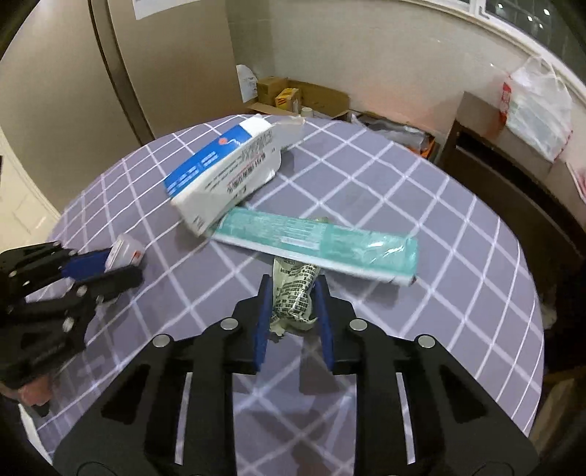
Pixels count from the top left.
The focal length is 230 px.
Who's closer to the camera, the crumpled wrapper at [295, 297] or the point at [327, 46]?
the crumpled wrapper at [295, 297]
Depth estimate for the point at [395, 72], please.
around 0.700 metres
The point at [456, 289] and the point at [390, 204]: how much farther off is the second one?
around 0.042 metres
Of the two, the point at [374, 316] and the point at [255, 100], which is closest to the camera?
the point at [374, 316]
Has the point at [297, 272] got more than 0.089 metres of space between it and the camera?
yes
